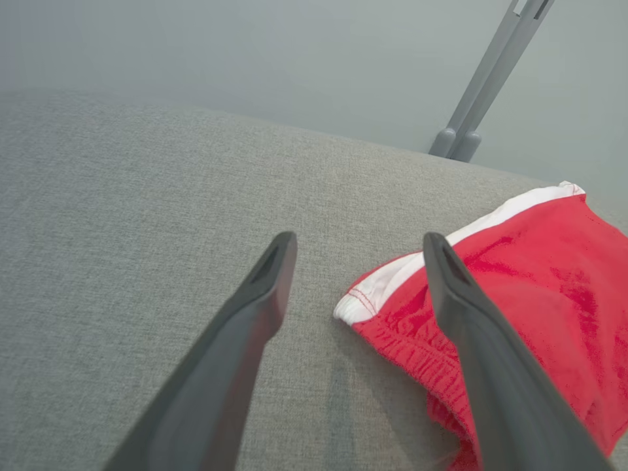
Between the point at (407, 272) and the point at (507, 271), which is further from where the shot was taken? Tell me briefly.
I think the point at (507, 271).

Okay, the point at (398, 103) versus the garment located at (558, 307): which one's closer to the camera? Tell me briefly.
The garment located at (558, 307) is closer.

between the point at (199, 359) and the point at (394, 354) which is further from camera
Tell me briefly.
Farther: the point at (394, 354)

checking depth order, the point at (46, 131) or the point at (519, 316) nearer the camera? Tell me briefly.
Should be the point at (519, 316).

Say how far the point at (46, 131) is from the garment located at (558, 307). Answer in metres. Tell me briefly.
Best guess: 0.407 m.

